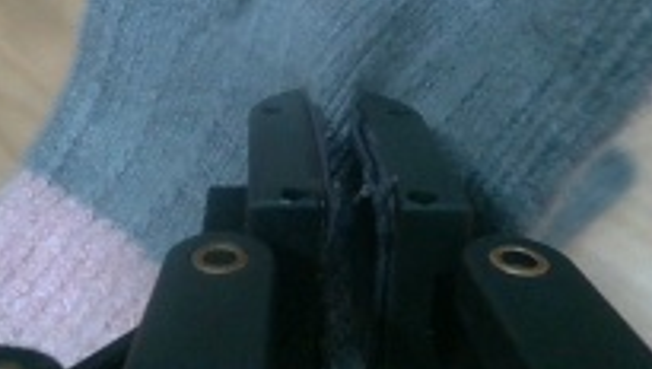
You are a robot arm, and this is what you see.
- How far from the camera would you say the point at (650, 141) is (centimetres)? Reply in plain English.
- Roughly 18.2 cm from the viewpoint.
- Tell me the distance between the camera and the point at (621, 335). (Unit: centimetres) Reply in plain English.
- Its depth is about 6.3 cm.
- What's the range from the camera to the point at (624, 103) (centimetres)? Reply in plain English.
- Around 9.3 cm.
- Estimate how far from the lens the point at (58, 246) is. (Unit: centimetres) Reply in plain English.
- That's 10.5 cm.
